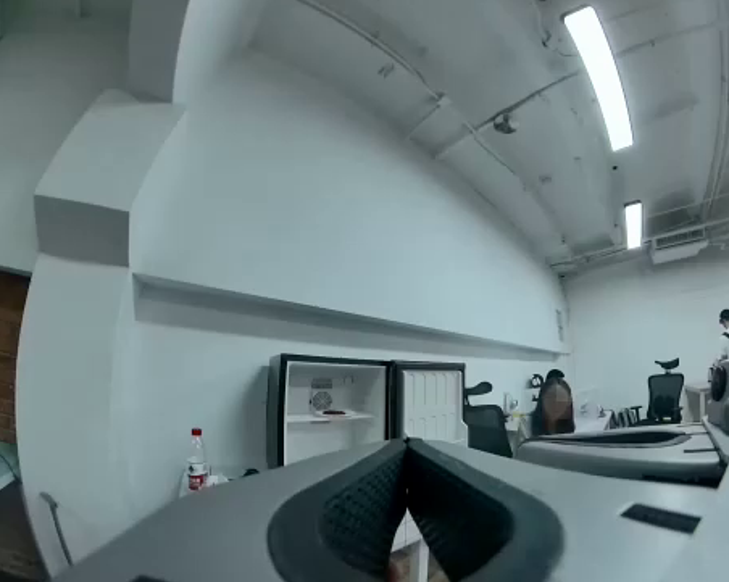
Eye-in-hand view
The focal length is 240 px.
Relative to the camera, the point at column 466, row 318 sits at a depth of 1.68 metres.
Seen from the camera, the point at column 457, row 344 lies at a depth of 1.77 metres.
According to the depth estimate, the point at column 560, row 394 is 0.96 metres from the camera.
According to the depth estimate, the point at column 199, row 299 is 0.94 metres from the camera.
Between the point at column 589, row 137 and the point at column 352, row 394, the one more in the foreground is the point at column 352, row 394.
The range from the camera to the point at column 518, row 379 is 2.24 metres.
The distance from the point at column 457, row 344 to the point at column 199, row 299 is 1.69 metres.
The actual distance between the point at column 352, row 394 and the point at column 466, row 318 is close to 1.09 metres.
